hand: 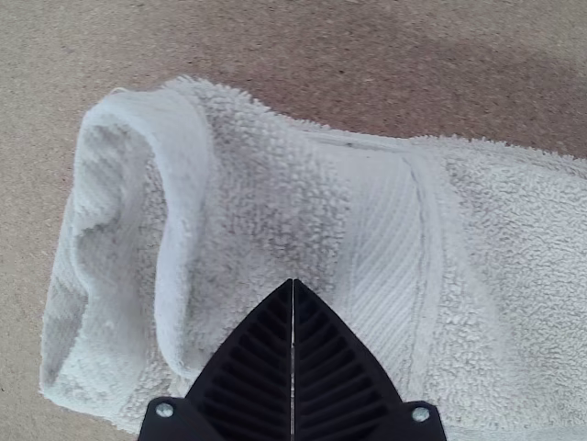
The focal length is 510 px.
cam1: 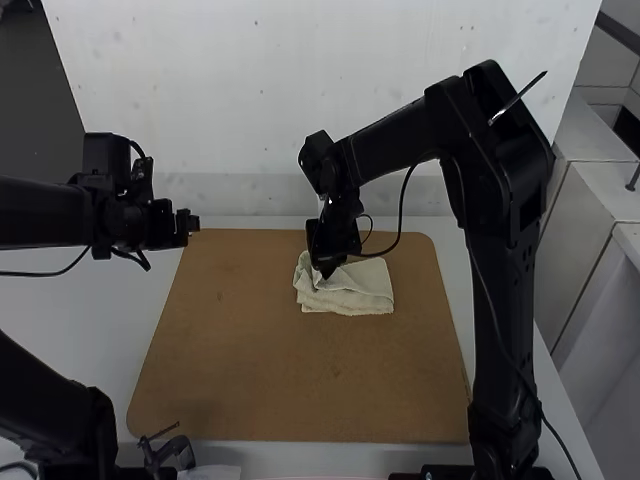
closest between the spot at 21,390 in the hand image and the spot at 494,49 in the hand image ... The spot at 494,49 in the hand image
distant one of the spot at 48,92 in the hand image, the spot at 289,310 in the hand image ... The spot at 48,92 in the hand image
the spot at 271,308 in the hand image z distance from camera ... 13.5 cm
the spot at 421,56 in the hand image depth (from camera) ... 16.3 cm
